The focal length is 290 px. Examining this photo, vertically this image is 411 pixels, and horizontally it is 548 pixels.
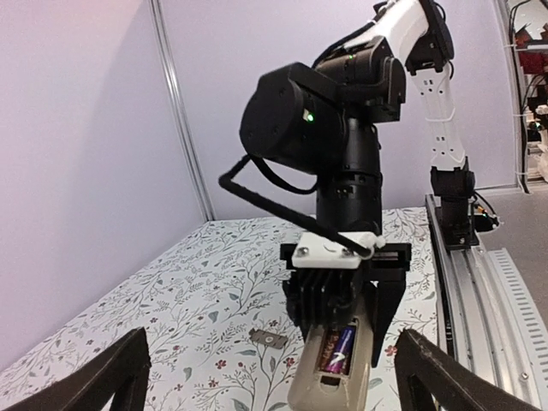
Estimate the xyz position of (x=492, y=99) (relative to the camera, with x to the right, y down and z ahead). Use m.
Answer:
(0.577, -0.266, 0.580)

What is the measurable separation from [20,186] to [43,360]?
14.39 inches

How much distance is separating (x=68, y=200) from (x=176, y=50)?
24.53 inches

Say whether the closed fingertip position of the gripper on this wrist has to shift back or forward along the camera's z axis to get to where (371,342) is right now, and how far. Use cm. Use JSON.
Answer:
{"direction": "forward", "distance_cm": 8.4}

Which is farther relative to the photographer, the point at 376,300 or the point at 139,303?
the point at 139,303

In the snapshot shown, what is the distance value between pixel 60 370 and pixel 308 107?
0.566 metres

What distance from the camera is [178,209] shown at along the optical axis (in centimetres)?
92.9

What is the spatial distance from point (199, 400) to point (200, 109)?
0.857m

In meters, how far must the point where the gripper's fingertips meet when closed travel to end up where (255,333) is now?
0.343

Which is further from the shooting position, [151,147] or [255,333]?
[151,147]

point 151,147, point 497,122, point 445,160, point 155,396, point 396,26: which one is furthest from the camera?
point 151,147

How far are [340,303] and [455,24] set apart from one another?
78.7cm

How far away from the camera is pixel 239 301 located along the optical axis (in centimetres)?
50.0

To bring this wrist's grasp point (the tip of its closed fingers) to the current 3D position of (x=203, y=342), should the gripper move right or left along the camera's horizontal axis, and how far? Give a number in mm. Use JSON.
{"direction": "left", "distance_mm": 106}

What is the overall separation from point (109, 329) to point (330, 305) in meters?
0.528

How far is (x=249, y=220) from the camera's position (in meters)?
0.909

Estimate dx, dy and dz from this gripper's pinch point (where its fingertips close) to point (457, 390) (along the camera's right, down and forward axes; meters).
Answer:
(0.047, -0.004, -0.040)

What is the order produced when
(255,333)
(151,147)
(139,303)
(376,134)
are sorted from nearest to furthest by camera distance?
1. (376,134)
2. (255,333)
3. (139,303)
4. (151,147)

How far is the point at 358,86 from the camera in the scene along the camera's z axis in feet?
0.696

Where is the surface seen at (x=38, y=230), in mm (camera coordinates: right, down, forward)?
(-517, 65, 503)

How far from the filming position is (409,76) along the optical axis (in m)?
0.637

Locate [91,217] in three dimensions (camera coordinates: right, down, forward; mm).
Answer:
(-452, 41, 637)

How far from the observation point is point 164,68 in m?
0.898

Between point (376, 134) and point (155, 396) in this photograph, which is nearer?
point (376, 134)

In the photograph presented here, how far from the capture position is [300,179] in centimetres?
86.2

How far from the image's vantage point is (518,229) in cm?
44.6

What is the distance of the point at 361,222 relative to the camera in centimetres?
20.6
